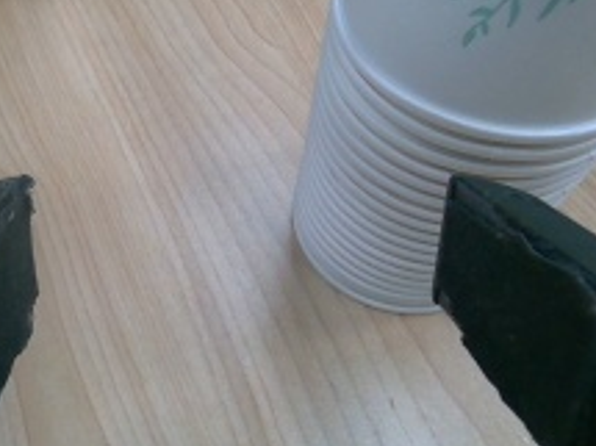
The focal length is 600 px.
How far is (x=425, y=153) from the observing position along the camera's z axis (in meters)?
0.135

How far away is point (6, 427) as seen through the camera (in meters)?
0.174

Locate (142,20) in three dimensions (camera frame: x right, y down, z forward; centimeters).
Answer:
(-7.0, -9.2, 26.2)

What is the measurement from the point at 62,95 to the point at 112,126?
0.028 metres

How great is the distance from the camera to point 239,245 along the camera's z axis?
8.37 inches

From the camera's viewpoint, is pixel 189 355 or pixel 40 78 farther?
pixel 40 78

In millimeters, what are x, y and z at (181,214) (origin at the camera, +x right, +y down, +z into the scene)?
(-42, -3, 216)

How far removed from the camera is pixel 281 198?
0.734 ft

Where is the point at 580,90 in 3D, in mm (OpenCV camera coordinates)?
(50, -24, 118)

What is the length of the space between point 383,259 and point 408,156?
4.7 centimetres

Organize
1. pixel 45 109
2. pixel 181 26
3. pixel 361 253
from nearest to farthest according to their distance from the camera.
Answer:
pixel 361 253 → pixel 45 109 → pixel 181 26

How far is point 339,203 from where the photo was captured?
17.2cm

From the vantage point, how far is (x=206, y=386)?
187mm

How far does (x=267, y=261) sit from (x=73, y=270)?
67 millimetres

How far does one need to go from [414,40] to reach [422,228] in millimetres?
57

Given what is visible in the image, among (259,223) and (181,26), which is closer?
(259,223)

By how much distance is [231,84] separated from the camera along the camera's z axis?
24.8 centimetres

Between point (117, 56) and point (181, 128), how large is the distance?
1.97 inches

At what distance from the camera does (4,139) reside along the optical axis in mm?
223

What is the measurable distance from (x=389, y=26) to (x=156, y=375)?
0.126 meters

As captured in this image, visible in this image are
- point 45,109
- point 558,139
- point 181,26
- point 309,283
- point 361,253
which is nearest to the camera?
point 558,139

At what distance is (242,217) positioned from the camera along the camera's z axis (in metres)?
0.218
